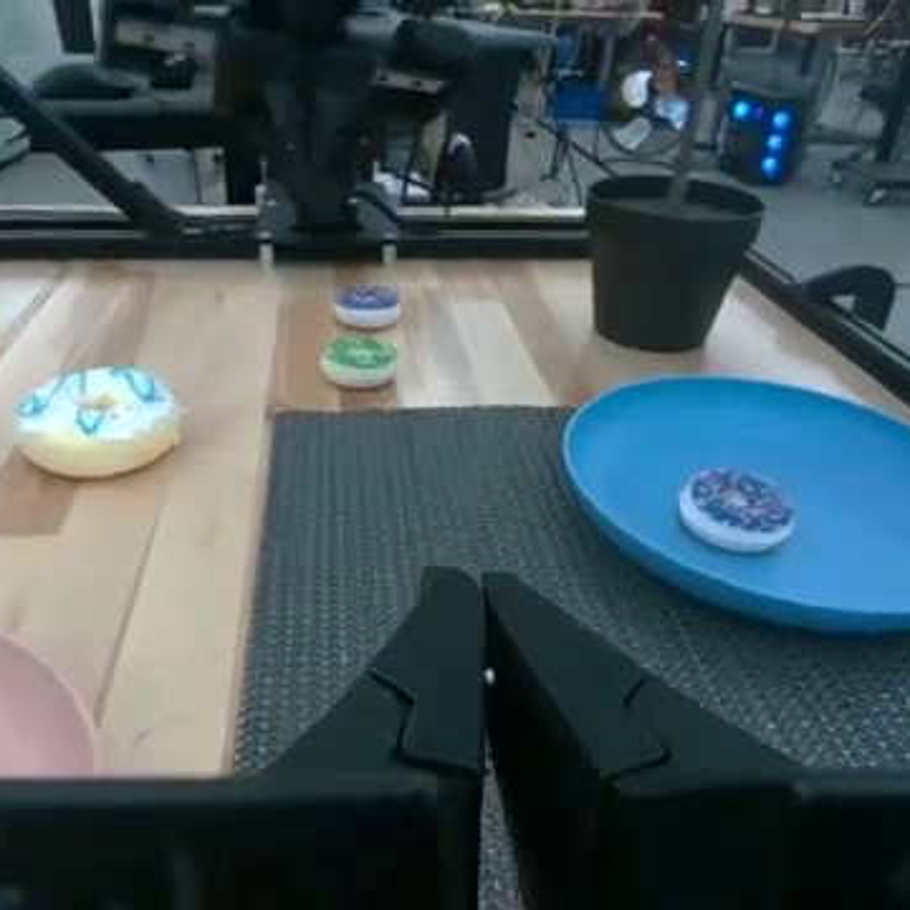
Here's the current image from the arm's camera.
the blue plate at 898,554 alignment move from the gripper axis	Right by 218 mm, then down by 115 mm.
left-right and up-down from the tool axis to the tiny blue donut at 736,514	Right by 144 mm, then down by 98 mm.
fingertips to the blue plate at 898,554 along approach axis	241 mm.
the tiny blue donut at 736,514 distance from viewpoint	377 mm.
